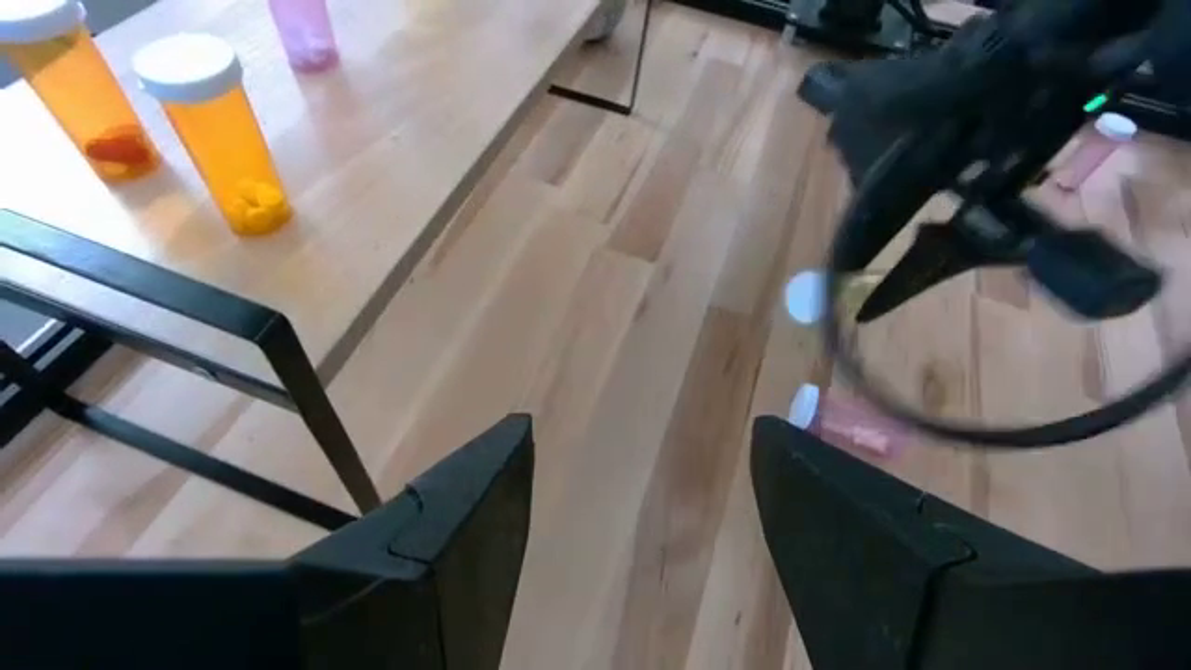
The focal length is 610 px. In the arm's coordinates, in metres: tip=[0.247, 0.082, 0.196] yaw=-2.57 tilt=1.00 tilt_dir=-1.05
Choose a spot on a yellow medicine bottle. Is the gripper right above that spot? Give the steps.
Yellow medicine bottle: pixel (188, 66)
Going straight down, the gripper lands at: (585, 656)
Offset right in the picture ~ -0.128 m
Offset up in the picture ~ 0.113 m
Picture right, in the arm's axes = (cos(yaw), sin(yaw)) = (cos(-2.57), sin(-2.57)) = (-0.841, -0.541)
Picture up, in the arm's axes = (-sin(yaw), cos(yaw)) = (0.541, -0.841)
Move = offset right * picture right + offset up * picture up = -0.128 * (-0.841, -0.541) + 0.113 * (0.541, -0.841) = (0.169, -0.026) m
New position = tip + move = (0.247, 0.082) + (0.169, -0.026) = (0.416, 0.056) m
Distance to move = sqrt(0.169**2 + (-0.026)**2) = 0.171 m
Lined up (within 0.02 m)? 0.171 >= 0.02, so no
